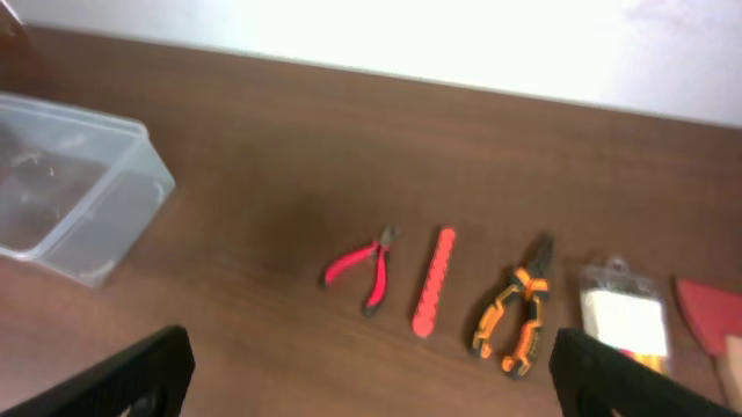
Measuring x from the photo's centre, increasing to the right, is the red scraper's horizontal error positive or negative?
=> Positive.
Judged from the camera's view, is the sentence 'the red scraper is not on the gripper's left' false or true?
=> True.
